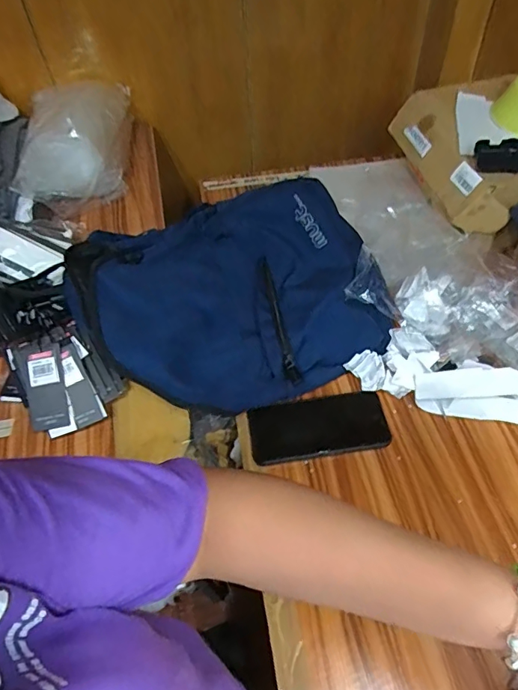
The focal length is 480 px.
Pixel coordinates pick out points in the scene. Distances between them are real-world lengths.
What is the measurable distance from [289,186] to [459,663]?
0.631 metres

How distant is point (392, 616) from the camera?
0.265 metres

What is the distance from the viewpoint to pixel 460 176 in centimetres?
70.1

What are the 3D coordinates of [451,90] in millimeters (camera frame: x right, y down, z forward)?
(325, -428, 802)

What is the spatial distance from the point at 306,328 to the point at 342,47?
2.601 feet

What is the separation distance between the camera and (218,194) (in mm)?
933

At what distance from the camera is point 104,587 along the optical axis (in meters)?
0.249

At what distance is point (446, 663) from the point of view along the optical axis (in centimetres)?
45.8

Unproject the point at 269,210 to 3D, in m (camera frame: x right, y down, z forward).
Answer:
(0.016, -0.210, 0.745)

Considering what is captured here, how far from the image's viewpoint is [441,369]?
0.618 m

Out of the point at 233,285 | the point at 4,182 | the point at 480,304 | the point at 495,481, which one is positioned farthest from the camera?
the point at 4,182

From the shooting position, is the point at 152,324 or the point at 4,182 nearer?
the point at 152,324

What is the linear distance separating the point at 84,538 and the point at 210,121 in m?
1.158

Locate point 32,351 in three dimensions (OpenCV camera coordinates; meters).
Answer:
(-0.294, 0.008, 0.619)

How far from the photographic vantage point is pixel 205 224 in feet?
2.505

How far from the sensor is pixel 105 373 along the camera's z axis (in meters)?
0.641

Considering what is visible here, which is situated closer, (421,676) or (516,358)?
(421,676)

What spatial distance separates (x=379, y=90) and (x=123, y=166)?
63.2 centimetres

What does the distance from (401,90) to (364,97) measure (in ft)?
0.316

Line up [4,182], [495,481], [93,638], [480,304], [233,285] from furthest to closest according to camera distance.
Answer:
[4,182]
[233,285]
[480,304]
[495,481]
[93,638]

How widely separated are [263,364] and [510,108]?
0.566 m

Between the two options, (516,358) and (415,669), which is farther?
(516,358)

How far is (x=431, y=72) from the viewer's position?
1.113m
